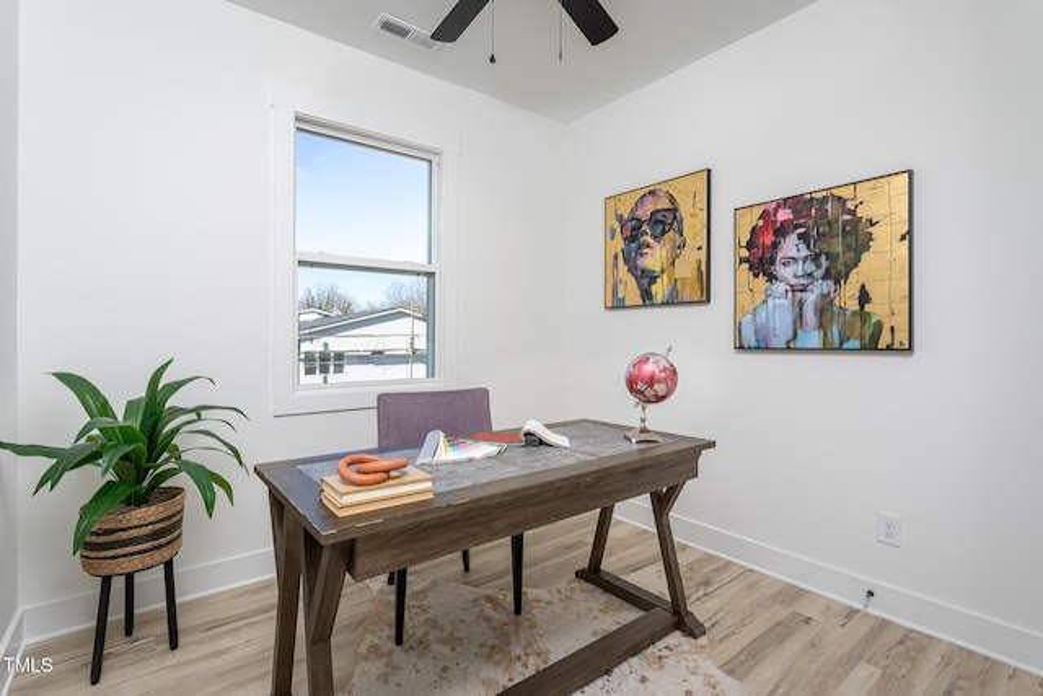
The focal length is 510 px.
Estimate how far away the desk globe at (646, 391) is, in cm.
185.7
